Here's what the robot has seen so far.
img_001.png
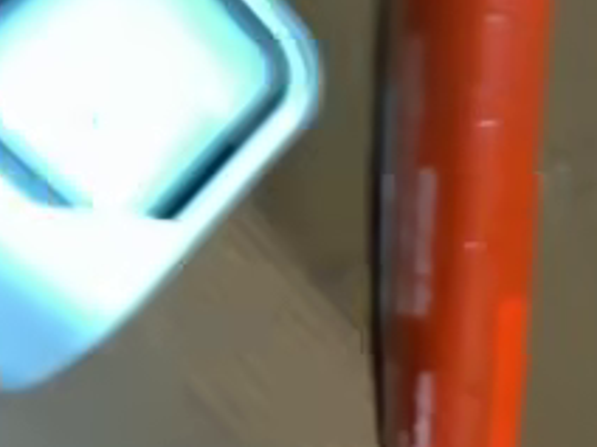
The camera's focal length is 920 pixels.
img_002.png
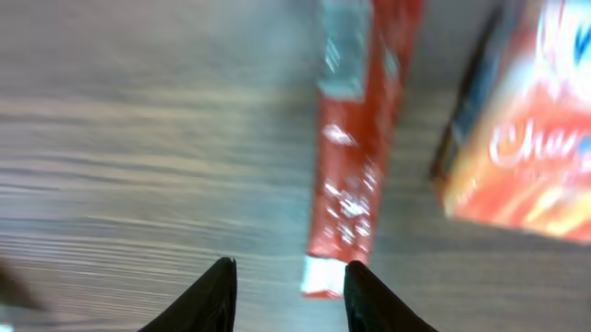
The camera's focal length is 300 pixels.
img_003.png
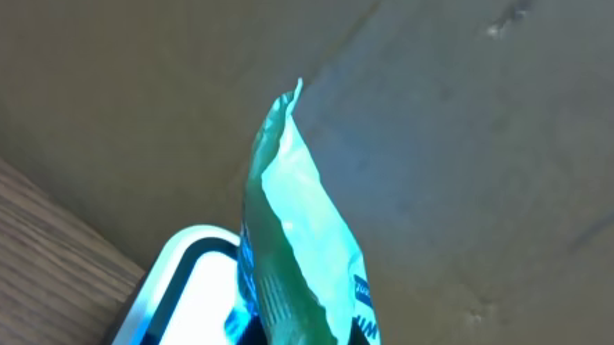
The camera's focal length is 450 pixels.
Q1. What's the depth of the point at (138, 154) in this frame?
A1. 25.0 cm.

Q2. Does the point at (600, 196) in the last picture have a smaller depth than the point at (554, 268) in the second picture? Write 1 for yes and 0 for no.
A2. 0

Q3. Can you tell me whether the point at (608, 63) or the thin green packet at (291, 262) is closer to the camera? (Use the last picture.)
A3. The thin green packet at (291, 262).

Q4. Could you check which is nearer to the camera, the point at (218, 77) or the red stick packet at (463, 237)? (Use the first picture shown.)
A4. The red stick packet at (463, 237).

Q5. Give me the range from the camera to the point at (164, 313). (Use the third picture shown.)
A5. 15.8 cm.

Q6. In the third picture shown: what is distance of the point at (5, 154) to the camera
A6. 26.2 cm.

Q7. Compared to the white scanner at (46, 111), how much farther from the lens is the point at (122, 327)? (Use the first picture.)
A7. 6.6 cm.

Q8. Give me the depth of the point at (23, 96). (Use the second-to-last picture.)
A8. 13.8 cm.

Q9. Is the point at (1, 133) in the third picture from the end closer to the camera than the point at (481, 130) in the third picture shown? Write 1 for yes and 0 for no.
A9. 0

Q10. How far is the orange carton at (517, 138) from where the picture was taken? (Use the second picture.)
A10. 9.2 cm.

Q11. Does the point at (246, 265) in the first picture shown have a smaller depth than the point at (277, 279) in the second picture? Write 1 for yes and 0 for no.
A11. 0

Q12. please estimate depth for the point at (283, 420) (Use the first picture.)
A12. 33.5 cm.

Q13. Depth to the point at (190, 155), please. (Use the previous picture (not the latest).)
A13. 14.1 cm.

